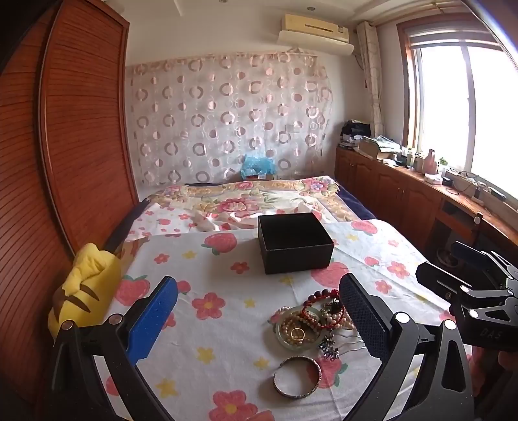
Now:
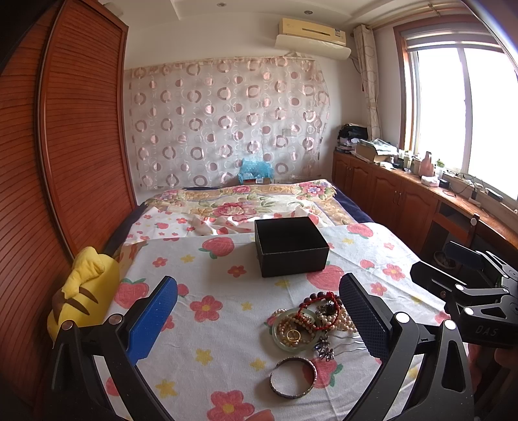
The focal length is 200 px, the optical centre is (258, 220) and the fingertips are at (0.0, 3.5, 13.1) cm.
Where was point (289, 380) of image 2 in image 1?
[292, 379]
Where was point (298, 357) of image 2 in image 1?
[302, 356]
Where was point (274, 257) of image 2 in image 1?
[278, 253]
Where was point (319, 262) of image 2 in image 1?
[324, 258]
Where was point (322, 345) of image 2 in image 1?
[327, 344]
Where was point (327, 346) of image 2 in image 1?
[332, 345]
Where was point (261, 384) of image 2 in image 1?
[264, 383]
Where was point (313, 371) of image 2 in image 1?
[317, 371]
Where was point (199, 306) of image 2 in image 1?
[201, 303]
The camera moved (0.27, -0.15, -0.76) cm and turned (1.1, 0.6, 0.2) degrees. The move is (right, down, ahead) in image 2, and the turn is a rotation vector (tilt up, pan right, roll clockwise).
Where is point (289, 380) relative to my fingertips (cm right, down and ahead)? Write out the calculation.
Match in image 1: (292, 379)
Lens distortion: too large to triangulate
Depth ≈ 18.9 cm
Right of the camera ≈ 3.8 cm
Down from the camera ≈ 20.1 cm
From the fingertips = (right, down, depth) − fingertips = (3.8, 20.1, 18.9) − (0.0, 3.5, 13.1) = (3.8, 16.6, 5.8) cm
Between the fingers? no
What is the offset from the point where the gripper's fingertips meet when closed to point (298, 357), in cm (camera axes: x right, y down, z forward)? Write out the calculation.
Match in image 1: (302, 356)
Lens distortion: too large to triangulate
Depth ≈ 21.1 cm
Right of the camera ≈ 5.2 cm
Down from the camera ≈ 17.8 cm
From the fingertips = (right, down, depth) − fingertips = (5.2, 17.8, 21.1) − (0.0, 3.5, 13.1) = (5.2, 14.3, 8.0) cm
Between the fingers? no
